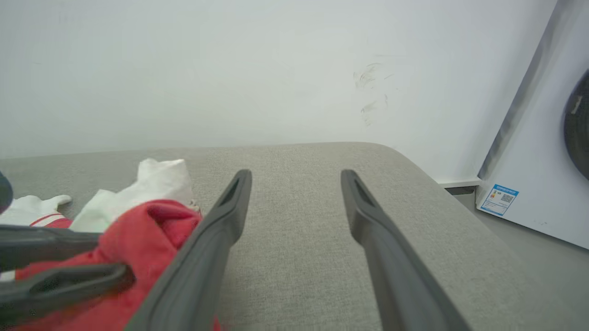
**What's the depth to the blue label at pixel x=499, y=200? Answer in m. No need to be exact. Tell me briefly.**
The estimated depth of the blue label at pixel x=499, y=200 from the camera is 0.80 meters.

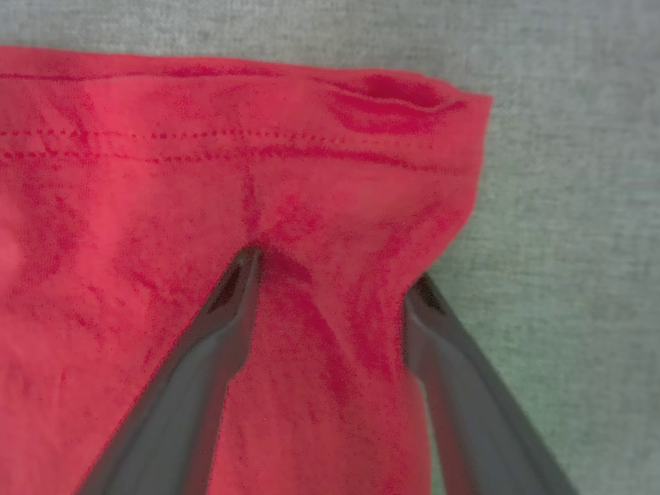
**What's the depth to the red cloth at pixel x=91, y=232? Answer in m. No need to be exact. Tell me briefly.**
The estimated depth of the red cloth at pixel x=91, y=232 from the camera is 0.12 meters.

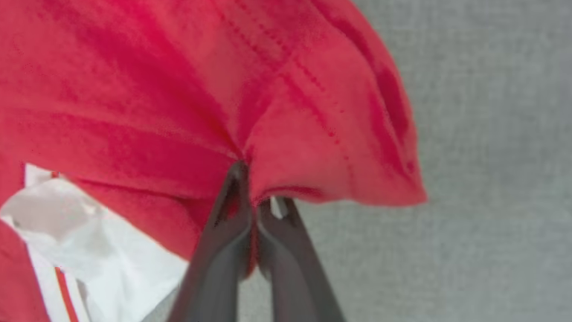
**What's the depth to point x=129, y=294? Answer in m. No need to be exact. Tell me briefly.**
The estimated depth of point x=129, y=294 from the camera is 0.15 meters.

